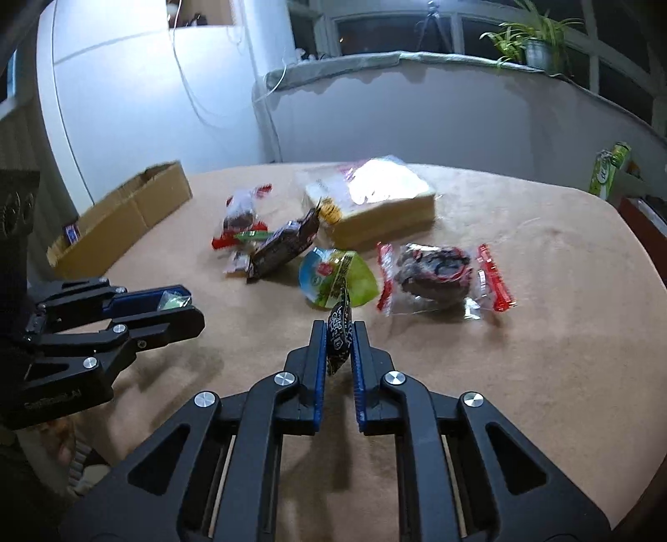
Q1. For my depth test, please say which of the point at x=478, y=239 and the small black snack packet near x=340, y=334 is the farther object.
A1. the point at x=478, y=239

Q2. Of the open cardboard box near x=121, y=217 and the point at x=457, y=329, is the latter farther from the camera?
A2. no

Q3. I need to know: is the point at x=339, y=170 over 9.2 centimetres from the camera?
A3. yes

Q4. The point at x=423, y=116 closer than the point at x=339, y=472?
A4. no

Q5. Of the two, the point at x=319, y=84 and the point at x=305, y=302, which is closest to the camera?
A5. the point at x=305, y=302

